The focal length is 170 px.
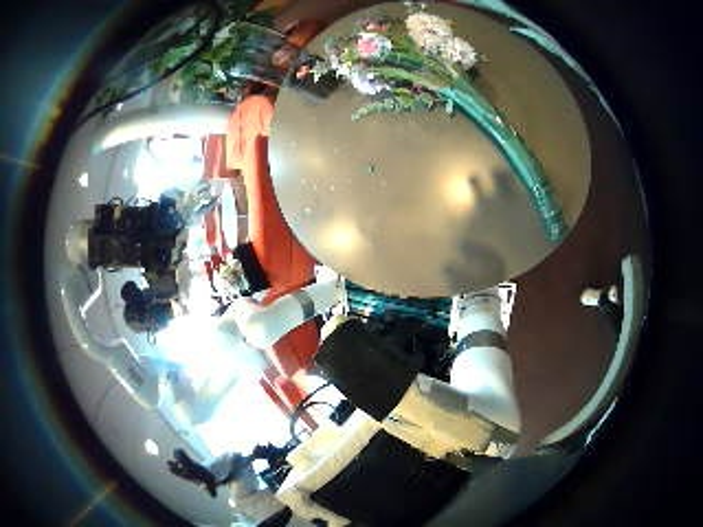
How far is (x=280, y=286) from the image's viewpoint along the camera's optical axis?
3.997 feet

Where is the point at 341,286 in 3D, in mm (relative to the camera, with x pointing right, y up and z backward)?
(-16, -88, -529)

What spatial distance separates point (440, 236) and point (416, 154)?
154 millimetres

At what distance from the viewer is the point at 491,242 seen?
0.701 ft

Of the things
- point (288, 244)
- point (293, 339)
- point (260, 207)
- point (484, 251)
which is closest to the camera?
point (484, 251)

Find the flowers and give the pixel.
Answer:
(407,49)

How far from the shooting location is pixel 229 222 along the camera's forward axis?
6.251 ft

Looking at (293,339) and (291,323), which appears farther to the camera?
(293,339)

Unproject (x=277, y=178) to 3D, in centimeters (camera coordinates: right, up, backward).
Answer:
(-24.3, 28.5, -52.5)

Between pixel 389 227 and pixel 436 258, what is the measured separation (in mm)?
107

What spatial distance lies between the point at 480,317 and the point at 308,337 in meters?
1.828

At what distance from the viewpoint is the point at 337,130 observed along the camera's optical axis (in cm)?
33.6

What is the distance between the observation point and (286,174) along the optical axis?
19.16 inches

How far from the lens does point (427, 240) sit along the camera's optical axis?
0.284 m

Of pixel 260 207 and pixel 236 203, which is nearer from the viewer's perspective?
pixel 260 207

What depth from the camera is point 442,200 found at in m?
0.250

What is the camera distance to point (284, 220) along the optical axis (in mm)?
1028

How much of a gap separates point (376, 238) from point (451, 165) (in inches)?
7.88
